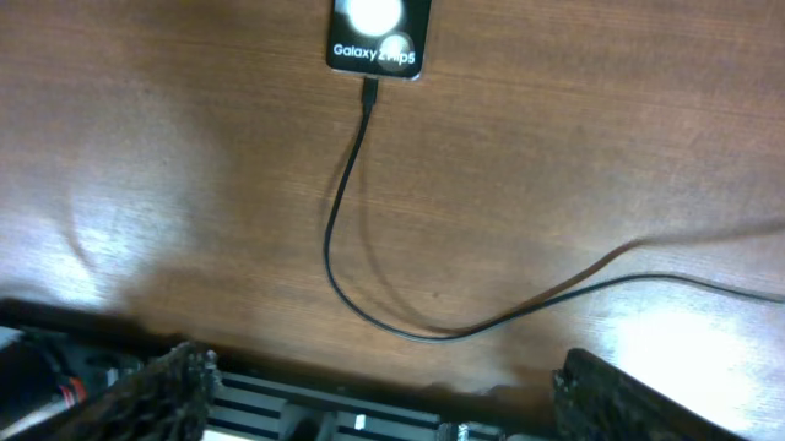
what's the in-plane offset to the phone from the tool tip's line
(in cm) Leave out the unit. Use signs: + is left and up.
(1.0, 7.3)
